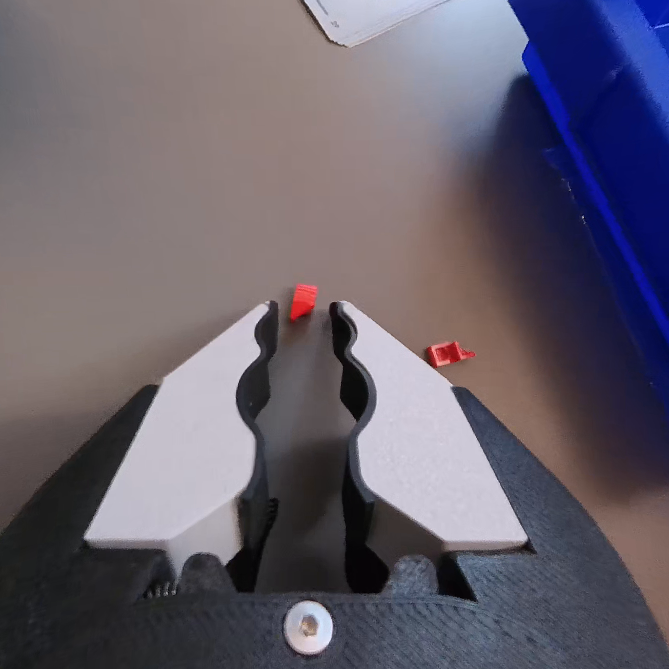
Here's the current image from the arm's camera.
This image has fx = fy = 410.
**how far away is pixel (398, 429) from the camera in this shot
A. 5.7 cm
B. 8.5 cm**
B

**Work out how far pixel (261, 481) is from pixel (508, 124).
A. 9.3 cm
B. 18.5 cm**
B

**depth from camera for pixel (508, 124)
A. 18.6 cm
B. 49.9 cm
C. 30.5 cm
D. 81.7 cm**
A

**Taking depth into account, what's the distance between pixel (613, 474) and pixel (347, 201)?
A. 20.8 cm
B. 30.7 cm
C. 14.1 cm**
C

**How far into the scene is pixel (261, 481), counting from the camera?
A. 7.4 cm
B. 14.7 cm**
A

